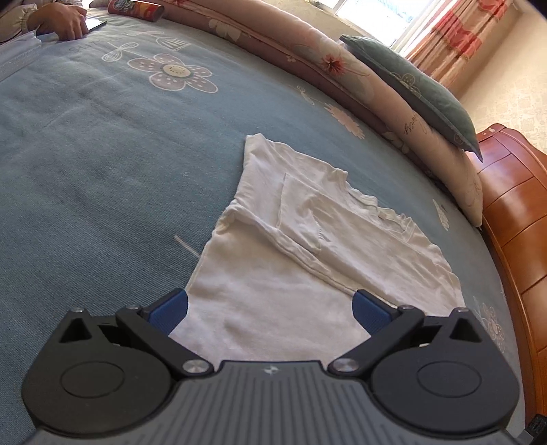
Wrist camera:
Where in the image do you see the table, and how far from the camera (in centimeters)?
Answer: I don't see any table in this image.
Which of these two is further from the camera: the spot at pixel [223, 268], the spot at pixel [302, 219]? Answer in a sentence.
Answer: I'd go with the spot at pixel [302, 219].
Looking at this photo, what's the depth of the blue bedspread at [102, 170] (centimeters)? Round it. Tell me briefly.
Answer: Looks like 19 cm.
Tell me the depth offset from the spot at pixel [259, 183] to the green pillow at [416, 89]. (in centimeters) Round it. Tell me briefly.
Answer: Roughly 47 cm farther from the camera.
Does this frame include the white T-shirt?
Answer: Yep
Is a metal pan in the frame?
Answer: Nope
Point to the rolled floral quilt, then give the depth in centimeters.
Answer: [342, 71], 68 cm
